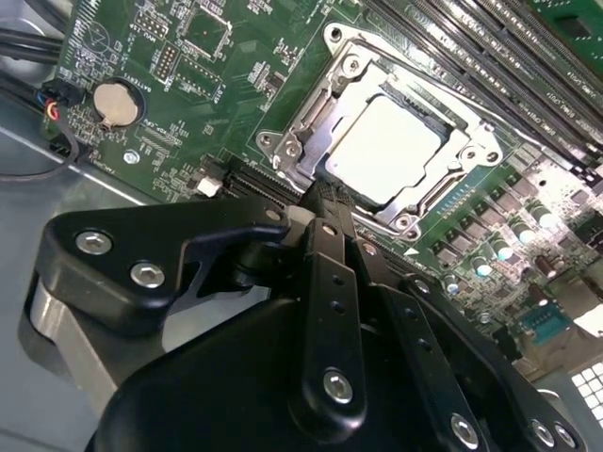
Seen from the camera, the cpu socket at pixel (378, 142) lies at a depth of 17.0 cm.
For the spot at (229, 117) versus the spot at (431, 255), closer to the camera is the spot at (229, 117).
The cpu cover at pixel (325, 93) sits 16.0 cm from the camera.
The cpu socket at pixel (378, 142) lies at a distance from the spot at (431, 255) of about 8.0 cm.
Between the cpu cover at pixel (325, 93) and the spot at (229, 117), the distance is 4.7 cm.
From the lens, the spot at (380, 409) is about 6.9 cm away.
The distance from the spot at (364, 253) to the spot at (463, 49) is 9.9 cm.
